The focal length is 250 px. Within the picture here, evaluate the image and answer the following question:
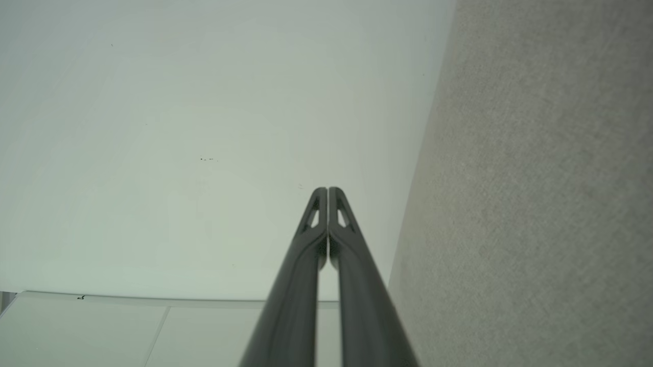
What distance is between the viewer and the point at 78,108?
593 mm

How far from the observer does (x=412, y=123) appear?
58.5cm

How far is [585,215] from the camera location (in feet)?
0.427

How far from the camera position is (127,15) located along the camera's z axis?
47.7 centimetres

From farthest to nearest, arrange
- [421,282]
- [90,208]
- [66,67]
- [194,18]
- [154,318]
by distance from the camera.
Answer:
1. [154,318]
2. [90,208]
3. [66,67]
4. [194,18]
5. [421,282]

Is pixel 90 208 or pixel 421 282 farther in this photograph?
pixel 90 208

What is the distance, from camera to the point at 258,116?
1.957 ft

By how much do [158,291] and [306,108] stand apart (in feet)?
3.504

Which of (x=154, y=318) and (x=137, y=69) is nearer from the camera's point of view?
(x=137, y=69)

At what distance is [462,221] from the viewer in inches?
9.96

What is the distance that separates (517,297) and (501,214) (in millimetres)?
62

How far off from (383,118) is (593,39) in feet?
1.532

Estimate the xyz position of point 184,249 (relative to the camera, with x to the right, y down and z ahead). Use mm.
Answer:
(-519, 243, 902)

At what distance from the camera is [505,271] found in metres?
0.192

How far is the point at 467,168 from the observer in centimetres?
24.3

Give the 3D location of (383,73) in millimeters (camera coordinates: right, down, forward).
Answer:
(121, -233, 523)

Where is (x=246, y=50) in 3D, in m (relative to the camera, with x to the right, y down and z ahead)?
(-0.168, -0.279, 0.512)

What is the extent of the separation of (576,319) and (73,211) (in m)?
1.203

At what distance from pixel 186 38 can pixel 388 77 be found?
1.411 ft

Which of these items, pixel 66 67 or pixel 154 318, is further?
pixel 154 318

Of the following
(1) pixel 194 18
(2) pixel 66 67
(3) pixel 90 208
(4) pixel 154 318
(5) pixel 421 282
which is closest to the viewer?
(5) pixel 421 282

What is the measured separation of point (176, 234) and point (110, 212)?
0.221 metres

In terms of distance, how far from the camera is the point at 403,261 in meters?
0.463
